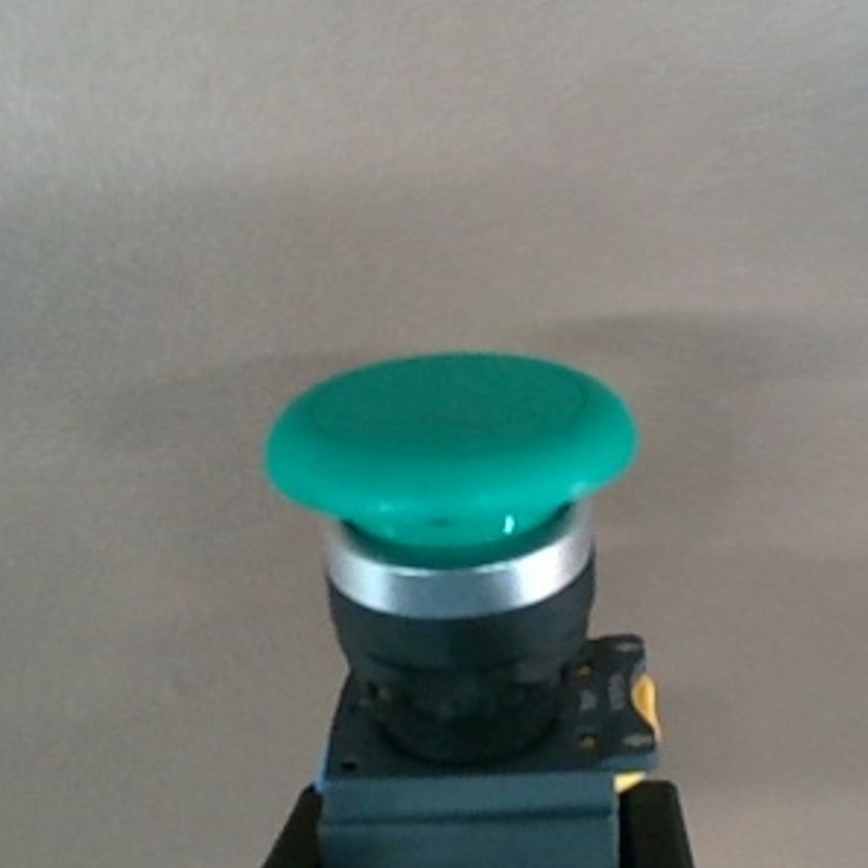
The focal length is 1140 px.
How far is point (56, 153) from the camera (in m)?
0.160
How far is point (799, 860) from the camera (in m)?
0.196
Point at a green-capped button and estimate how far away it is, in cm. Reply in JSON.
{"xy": [457, 451], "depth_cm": 12.5}
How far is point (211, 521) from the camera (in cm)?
17.6
